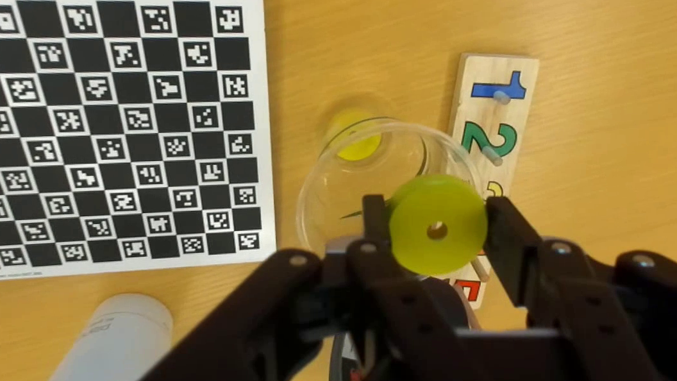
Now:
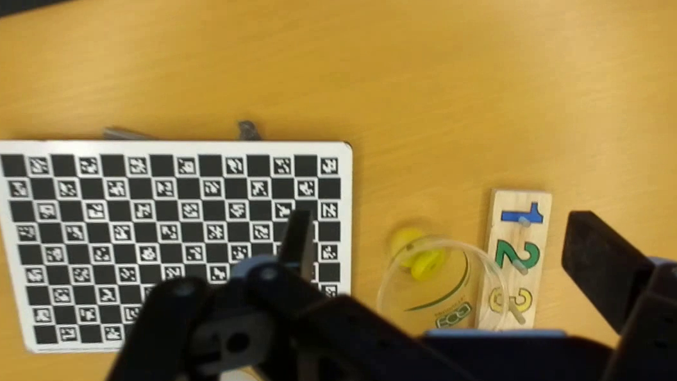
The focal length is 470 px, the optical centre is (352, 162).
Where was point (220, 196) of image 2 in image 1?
[66, 68]
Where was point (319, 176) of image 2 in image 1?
[216, 34]
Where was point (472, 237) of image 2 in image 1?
[433, 118]
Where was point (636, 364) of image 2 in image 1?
on the gripper
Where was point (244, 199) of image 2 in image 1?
[105, 71]
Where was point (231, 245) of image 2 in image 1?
[96, 139]
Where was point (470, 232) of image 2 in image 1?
[431, 111]
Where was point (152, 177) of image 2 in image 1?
out of view
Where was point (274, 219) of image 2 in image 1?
[155, 100]
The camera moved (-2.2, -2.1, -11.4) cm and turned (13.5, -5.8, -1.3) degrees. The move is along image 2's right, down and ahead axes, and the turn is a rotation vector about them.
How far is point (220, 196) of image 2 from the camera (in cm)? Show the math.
In image 1: (66, 68)
Lens distortion: small
With the camera's turn undone = (66, 68) rotated by (-13.5, 5.8, 1.3) degrees = (133, 177)
Parallax in x = 133 − 220 = -87 px
Pixels from centre = 133 − 352 = -219 px
Depth = (focal length × move right − pixels from centre × move ahead) / parallax = (470 × (-2.2) − (-219) × (-11.4)) / (-87) = (-1034 − 2496.6) / (-87) = -3530.6 / (-87) = 40.6 cm
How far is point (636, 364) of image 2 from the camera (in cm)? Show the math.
In image 1: it moves with the camera, so can't triangulate
Depth by eye ≈ 7.7 cm
